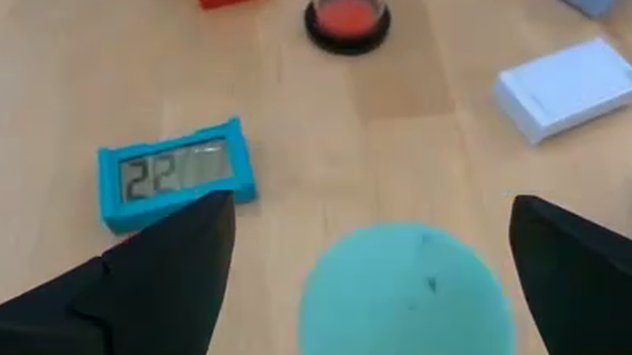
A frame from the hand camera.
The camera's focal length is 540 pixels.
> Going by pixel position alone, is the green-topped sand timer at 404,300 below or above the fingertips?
below
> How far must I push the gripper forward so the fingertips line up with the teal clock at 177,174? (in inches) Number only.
4
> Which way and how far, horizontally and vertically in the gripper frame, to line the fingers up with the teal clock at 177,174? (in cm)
left by 7, down by 4
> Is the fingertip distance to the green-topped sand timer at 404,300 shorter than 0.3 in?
no
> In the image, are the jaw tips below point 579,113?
yes
